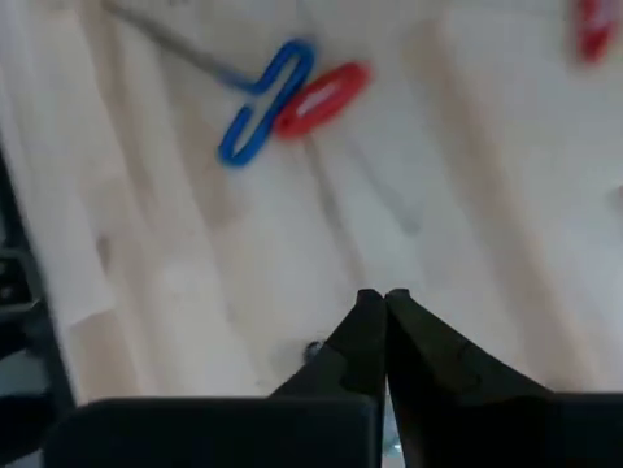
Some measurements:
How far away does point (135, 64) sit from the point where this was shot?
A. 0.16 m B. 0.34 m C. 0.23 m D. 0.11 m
B.

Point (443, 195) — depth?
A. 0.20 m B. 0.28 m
B.

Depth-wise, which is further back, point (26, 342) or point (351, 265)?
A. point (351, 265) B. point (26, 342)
B.

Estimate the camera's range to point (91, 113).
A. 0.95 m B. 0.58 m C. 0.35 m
C.

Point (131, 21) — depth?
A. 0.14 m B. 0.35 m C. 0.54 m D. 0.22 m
B.

